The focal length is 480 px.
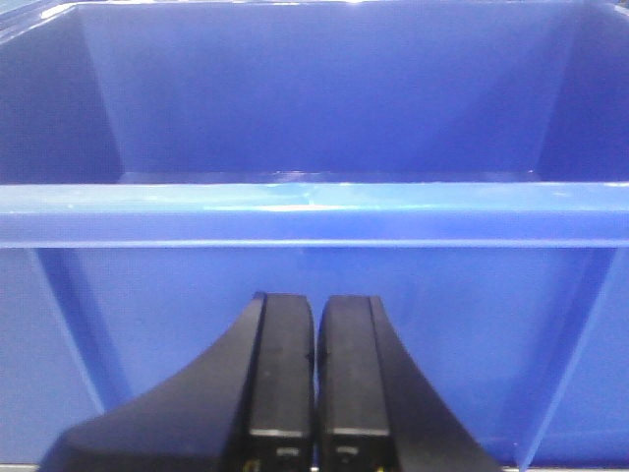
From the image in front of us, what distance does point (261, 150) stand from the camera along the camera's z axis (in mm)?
486

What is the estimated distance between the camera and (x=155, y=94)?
0.458m

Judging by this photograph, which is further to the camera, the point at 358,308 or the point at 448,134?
the point at 448,134

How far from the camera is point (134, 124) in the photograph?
471 mm

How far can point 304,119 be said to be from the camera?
468 millimetres

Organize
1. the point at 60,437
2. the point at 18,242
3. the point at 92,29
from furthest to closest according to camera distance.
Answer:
the point at 92,29, the point at 18,242, the point at 60,437

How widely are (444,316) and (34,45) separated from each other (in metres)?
0.328

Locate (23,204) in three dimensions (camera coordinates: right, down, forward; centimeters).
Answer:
(-8.3, -0.3, 14.5)

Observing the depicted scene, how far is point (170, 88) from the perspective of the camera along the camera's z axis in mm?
455

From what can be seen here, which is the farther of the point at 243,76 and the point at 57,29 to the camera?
the point at 243,76

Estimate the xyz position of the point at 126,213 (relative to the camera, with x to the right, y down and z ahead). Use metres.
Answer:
(-0.050, 0.000, 0.138)

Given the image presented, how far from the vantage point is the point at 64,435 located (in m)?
0.061

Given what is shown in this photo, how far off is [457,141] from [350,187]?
38.1 centimetres

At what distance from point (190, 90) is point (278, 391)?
41.1 cm

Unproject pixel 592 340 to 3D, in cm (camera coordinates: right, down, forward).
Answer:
(11.1, 4.9, 18.8)

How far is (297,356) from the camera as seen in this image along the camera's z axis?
0.314ft

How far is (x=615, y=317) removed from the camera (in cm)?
18.1

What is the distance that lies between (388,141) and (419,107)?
0.042 meters

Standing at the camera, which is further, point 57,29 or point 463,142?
point 463,142

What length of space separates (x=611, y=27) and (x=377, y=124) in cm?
19.8

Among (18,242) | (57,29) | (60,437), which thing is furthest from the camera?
(57,29)

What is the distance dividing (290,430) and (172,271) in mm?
97

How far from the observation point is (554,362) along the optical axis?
191 mm
